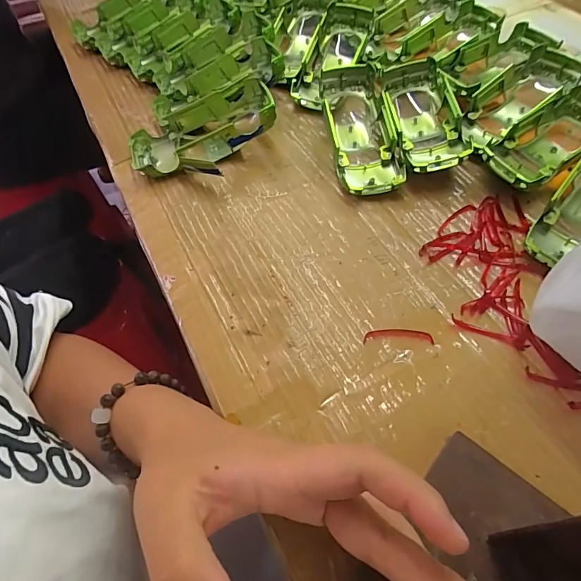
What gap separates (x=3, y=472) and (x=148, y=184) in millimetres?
257

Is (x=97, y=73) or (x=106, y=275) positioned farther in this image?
(x=106, y=275)

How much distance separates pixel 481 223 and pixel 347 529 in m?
0.25

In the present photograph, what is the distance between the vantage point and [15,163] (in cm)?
80.6

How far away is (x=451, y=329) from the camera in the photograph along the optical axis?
0.888 ft

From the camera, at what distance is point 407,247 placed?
0.31 metres

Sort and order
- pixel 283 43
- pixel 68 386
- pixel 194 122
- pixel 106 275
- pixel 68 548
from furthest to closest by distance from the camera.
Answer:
1. pixel 106 275
2. pixel 283 43
3. pixel 194 122
4. pixel 68 386
5. pixel 68 548

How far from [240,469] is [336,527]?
43 millimetres

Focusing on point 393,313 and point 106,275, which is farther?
point 106,275

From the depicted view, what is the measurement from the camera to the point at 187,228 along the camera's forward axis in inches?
12.91

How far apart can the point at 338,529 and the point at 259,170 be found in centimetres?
28.7

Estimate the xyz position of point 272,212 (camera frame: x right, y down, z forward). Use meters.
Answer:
(-0.015, -0.063, 0.334)

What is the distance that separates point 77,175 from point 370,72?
0.72 m

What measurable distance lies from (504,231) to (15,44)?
0.74 metres

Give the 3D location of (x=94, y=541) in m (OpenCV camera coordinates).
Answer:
(-0.092, 0.117, 0.192)

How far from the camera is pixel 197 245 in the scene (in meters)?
0.32

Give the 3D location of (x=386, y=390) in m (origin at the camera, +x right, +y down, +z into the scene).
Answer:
(0.059, 0.061, 0.253)

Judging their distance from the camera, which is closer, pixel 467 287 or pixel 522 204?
pixel 467 287

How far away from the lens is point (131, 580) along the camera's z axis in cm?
22.0

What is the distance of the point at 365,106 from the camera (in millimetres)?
390

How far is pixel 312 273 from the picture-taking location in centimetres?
29.9

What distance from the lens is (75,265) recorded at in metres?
0.66

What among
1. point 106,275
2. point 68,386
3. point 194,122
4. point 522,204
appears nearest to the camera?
point 68,386
